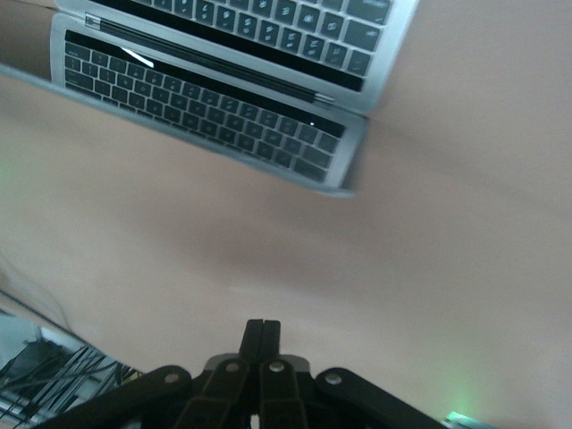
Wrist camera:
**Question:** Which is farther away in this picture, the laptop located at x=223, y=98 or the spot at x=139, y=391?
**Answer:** laptop located at x=223, y=98

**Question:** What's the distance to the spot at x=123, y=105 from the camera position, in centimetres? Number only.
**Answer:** 34.9

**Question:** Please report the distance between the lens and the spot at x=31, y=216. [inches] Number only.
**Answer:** 19.2

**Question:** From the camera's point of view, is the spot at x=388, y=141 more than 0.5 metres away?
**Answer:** No

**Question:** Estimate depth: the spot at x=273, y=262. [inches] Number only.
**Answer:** 16.0

